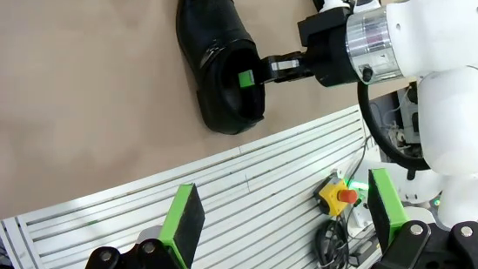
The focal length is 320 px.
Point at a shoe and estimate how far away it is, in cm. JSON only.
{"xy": [218, 47], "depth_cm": 43.0}
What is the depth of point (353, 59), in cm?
33.9
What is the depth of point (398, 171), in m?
0.839
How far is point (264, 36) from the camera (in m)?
0.585
